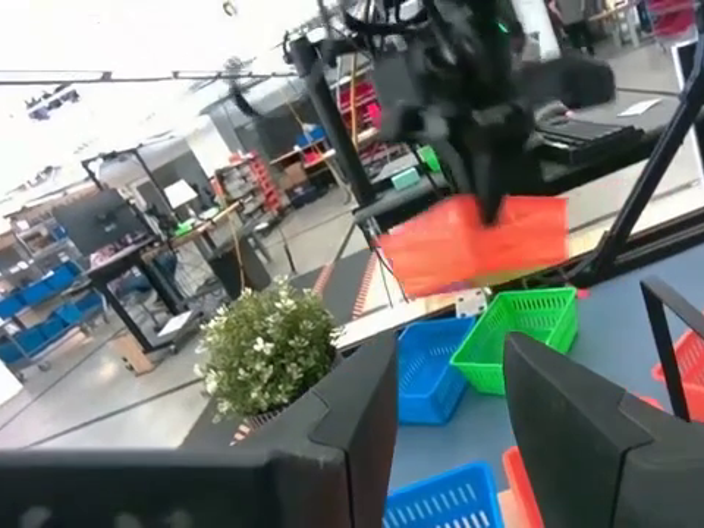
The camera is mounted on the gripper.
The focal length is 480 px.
Input: What distance is the orange basket at (442, 250) from the robot's fingertips?
Output: The gap from the gripper tips to the orange basket at (442, 250) is around 266 mm.
